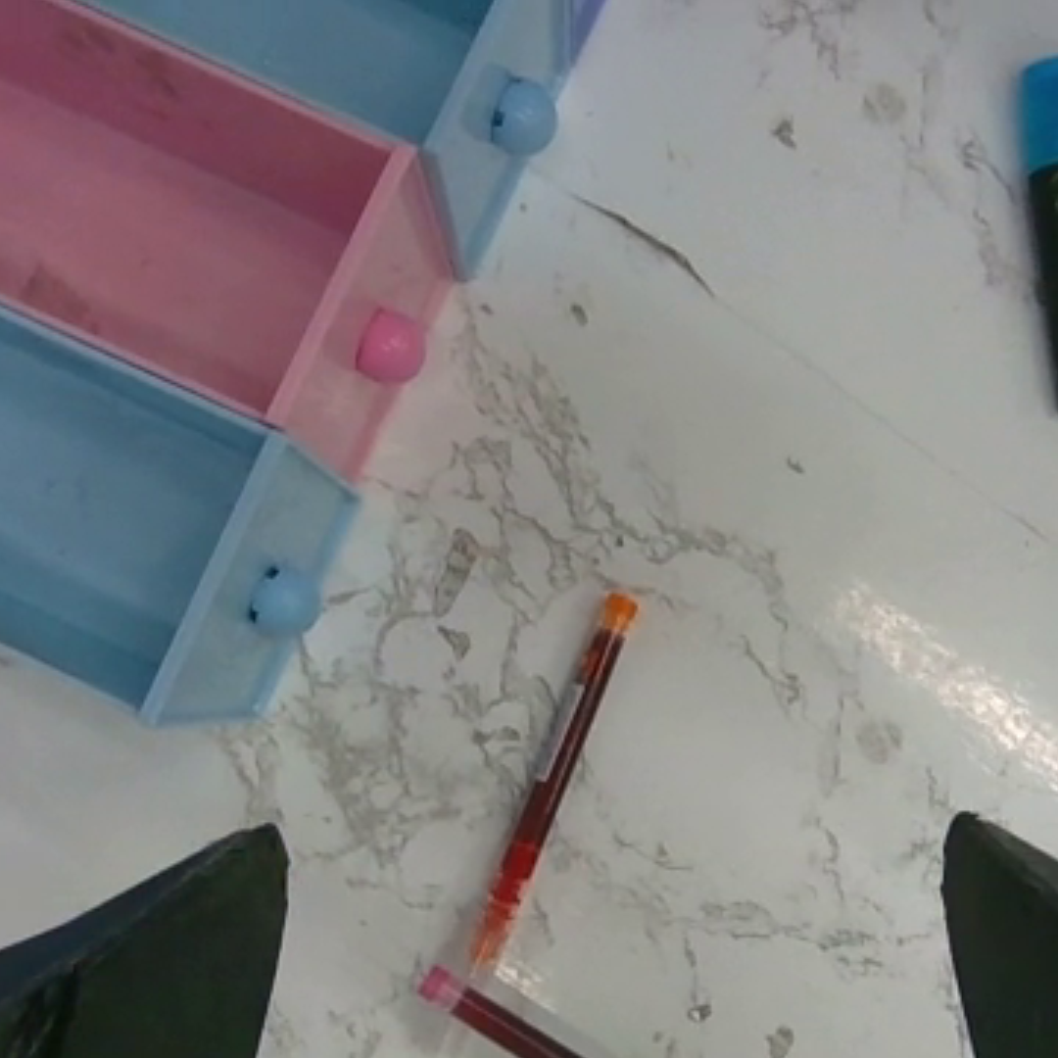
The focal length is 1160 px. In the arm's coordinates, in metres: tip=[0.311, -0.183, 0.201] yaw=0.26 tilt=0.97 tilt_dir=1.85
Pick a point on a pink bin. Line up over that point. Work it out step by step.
Pink bin: at (151, 201)
Spot straight below the gripper: (635, 823)
Error right in the picture ≈ -0.143 m
Error up in the picture ≈ 0.186 m
Picture right, in the arm's axes = (cos(yaw), sin(yaw)) = (cos(0.26), sin(0.26)) = (0.966, 0.257)
Picture up, in the arm's axes = (-sin(yaw), cos(yaw)) = (-0.257, 0.966)
Move = error right * picture right + error up * picture up = -0.143 * (0.966, 0.257) + 0.186 * (-0.257, 0.966) = (-0.186, 0.143) m
New position = tip + move = (0.311, -0.183) + (-0.186, 0.143) = (0.125, -0.040) m
Distance to move = sqrt((-0.186)^2 + 0.143^2) = 0.235 m
Lined up already (within 0.02 m)? 0.235 >= 0.02, so no
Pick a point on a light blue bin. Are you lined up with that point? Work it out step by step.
Light blue bin: at (124, 530)
Spot straight below the gripper: (635, 823)
Error right in the picture ≈ -0.150 m
Error up in the picture ≈ 0.086 m
Picture right, in the arm's axes = (cos(yaw), sin(yaw)) = (cos(0.26), sin(0.26)) = (0.966, 0.257)
Picture up, in the arm's axes = (-sin(yaw), cos(yaw)) = (-0.257, 0.966)
Move = error right * picture right + error up * picture up = -0.150 * (0.966, 0.257) + 0.086 * (-0.257, 0.966) = (-0.167, 0.045) m
New position = tip + move = (0.311, -0.183) + (-0.167, 0.045) = (0.144, -0.138) m
Distance to move = sqrt((-0.167)^2 + 0.045^2) = 0.173 m
Lined up (within 0.02 m)? 0.173 >= 0.02, so no
